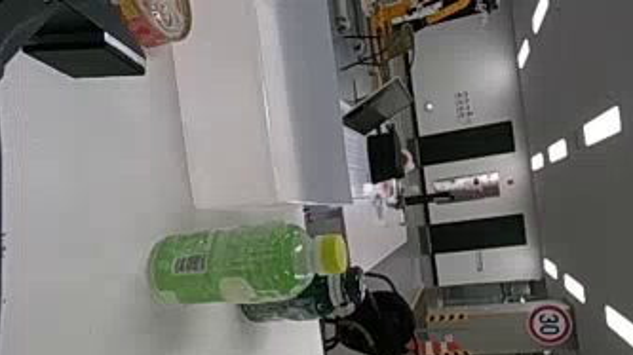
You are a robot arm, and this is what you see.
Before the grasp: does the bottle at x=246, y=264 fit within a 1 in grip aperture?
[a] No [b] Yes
[a]
